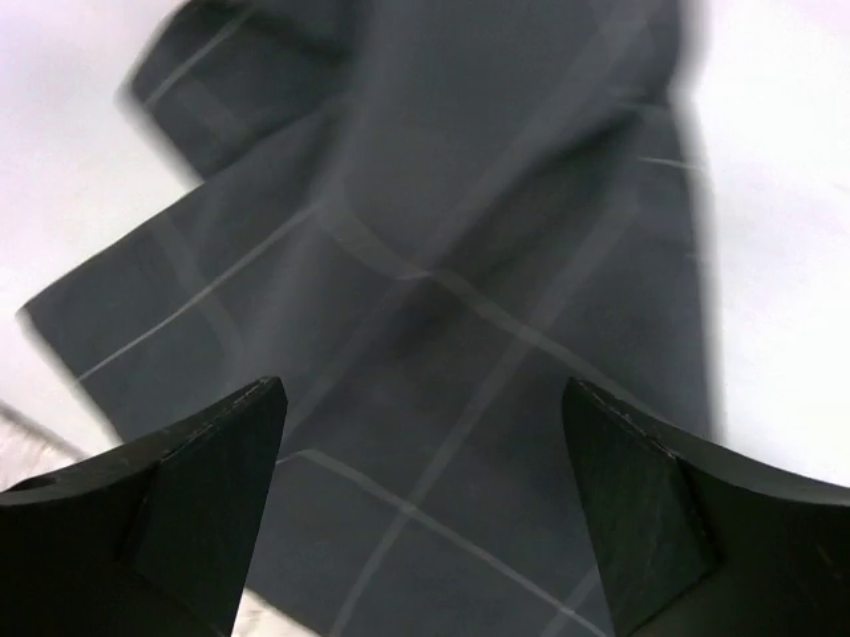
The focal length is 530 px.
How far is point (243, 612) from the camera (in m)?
0.25
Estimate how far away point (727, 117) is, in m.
0.22
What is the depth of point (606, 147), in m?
0.22
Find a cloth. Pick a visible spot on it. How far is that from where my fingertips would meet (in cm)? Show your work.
Where the fingertips would meet: pixel (420, 389), depth ≈ 14.9 cm
Cloth: pixel (434, 226), depth ≈ 22.2 cm
Ahead = object depth − fingertip depth = 22.2 − 14.9 = 7.3 cm
Right of the fingertips ≈ 0.6 cm
Down from the fingertips ≈ -5.9 cm
Distance = √(ahead² + right² + down²) = √(7.3² + 0.6² + (-5.9)²) = 9.4 cm
